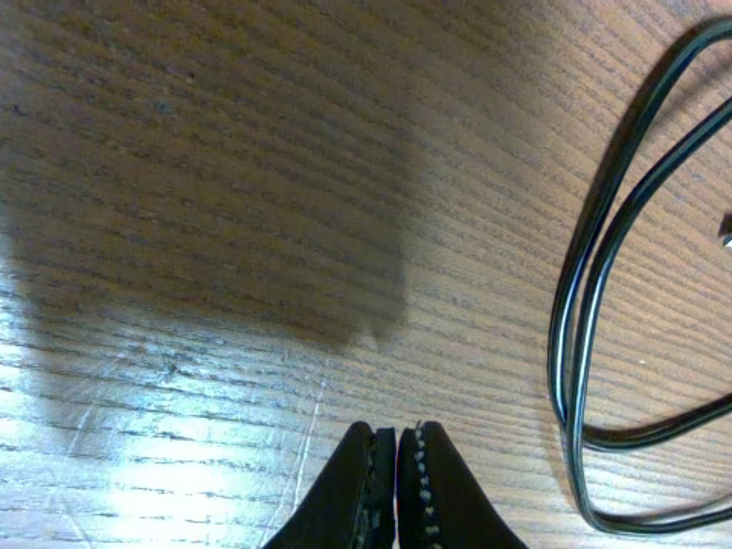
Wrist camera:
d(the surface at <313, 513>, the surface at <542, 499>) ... 123 millimeters
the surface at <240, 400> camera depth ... 109 millimeters
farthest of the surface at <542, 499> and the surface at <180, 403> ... the surface at <542, 499>
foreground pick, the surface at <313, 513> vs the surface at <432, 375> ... the surface at <313, 513>
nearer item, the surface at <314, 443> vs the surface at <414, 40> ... the surface at <414, 40>
